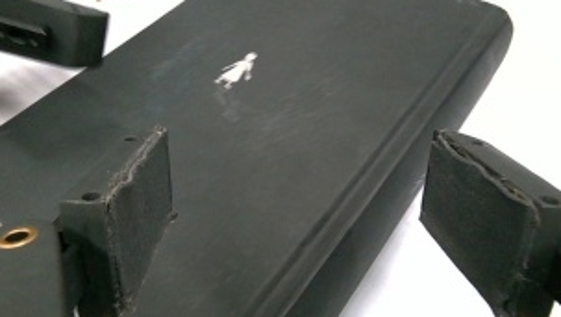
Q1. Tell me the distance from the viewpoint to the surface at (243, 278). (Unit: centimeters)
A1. The camera is 9.9 centimeters from the surface at (243, 278).

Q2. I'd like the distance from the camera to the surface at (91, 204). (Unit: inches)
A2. Close to 2.5 inches.

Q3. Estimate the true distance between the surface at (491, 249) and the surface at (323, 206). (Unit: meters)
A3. I get 0.048 meters.

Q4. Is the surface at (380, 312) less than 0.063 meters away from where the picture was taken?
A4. No

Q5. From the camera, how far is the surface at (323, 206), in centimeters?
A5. It's 11.5 centimeters away.

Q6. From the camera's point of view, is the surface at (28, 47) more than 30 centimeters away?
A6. No

